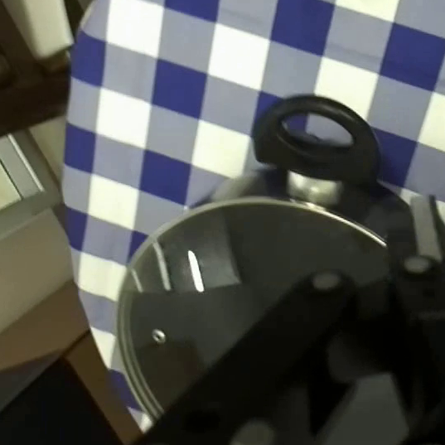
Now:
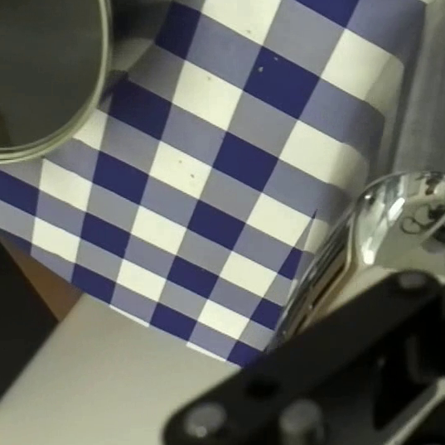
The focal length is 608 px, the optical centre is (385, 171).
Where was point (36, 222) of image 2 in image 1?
out of view
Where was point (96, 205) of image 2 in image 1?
out of view
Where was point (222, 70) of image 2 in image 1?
out of view
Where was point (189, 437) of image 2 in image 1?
on the gripper
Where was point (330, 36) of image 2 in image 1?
out of view
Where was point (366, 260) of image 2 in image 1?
out of view
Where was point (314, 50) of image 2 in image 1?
out of view
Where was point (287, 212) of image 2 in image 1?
out of view
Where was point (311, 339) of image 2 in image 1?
on the gripper
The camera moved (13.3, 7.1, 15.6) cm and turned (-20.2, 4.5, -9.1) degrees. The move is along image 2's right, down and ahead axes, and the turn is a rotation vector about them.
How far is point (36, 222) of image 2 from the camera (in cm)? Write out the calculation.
Same point in image 1: out of view, so can't triangulate
Depth ≈ 57.7 cm
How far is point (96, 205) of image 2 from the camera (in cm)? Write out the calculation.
Same point in image 1: out of view, so can't triangulate
Depth ≈ 54.3 cm
